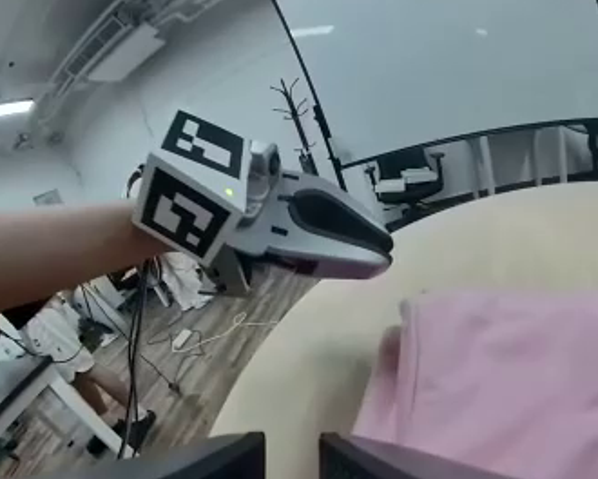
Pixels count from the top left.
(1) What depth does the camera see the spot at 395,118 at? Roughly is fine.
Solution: ~111 cm.
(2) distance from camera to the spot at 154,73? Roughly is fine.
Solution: ~311 cm.
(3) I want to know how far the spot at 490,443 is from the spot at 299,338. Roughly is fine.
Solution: ~23 cm.
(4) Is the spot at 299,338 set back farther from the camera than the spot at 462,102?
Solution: No.
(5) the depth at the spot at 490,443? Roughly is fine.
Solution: ~12 cm.
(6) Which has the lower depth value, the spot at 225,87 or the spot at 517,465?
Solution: The spot at 517,465.
